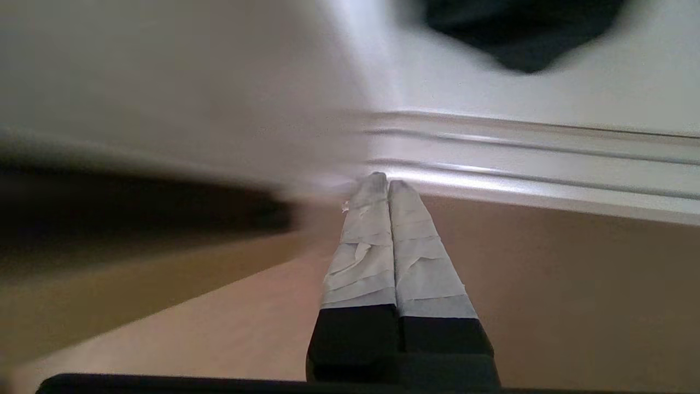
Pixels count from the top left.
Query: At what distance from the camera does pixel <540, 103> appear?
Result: 0.465 m.
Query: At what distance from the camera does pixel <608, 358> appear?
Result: 0.509 m.
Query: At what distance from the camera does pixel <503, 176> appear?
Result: 0.477 m.
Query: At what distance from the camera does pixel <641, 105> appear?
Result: 0.444 m.
